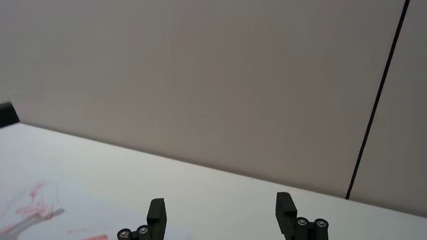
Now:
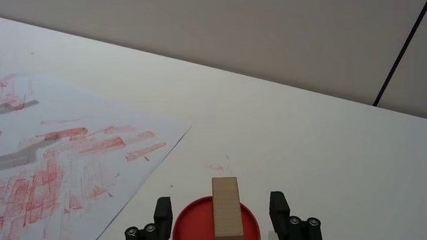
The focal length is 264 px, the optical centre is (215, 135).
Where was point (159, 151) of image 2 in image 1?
out of view
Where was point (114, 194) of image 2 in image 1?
out of view
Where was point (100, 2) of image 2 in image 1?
[115, 115]
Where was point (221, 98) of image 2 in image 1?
[219, 200]
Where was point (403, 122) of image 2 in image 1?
[371, 215]
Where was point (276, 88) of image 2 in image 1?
[264, 187]
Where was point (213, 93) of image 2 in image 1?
[212, 195]
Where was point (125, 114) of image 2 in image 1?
[139, 220]
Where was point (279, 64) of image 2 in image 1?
[266, 165]
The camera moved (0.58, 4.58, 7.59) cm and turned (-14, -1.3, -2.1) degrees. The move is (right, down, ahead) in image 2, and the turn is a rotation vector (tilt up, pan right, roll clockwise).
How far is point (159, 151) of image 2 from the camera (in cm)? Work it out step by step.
In image 1: out of view, so can't triangulate
Depth by eye ≈ 26.1 cm
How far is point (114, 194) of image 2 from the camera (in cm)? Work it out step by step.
In image 1: out of view, so can't triangulate
Depth by eye ≈ 22.1 cm
